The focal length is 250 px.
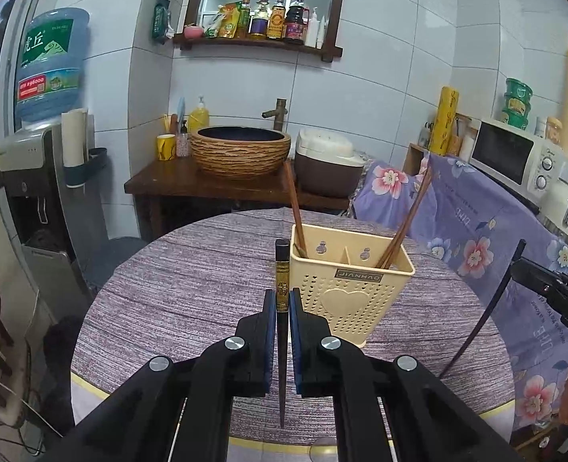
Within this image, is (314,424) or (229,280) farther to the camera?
(229,280)

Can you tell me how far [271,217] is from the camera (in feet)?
2.01

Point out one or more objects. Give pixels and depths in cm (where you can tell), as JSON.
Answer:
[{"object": "worktop", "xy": [186, 269], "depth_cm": 41.2}, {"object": "pale spoon", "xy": [324, 455]}, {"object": "brown chopstick", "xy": [293, 201], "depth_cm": 28.1}, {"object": "cream utensil holder", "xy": [350, 285], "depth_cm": 25.2}, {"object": "black chopstick", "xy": [281, 281], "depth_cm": 11.6}]

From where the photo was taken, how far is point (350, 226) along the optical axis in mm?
624

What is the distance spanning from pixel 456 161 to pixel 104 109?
4.606 feet

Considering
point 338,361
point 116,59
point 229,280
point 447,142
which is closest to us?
point 338,361

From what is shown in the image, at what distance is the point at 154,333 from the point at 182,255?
180 mm

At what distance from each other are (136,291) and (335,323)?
12.43 inches

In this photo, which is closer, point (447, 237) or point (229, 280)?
point (229, 280)

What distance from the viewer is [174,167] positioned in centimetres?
87.3

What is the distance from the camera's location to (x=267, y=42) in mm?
802

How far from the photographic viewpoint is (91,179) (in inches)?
26.74

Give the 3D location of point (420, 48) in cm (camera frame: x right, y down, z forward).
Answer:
(72.6, -97.4, 87.9)

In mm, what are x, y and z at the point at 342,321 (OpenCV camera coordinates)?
(74, 114, 289)

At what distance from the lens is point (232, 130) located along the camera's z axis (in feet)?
3.23

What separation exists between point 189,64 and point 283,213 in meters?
0.89

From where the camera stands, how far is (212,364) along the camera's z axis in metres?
0.06

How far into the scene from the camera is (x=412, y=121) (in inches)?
43.77
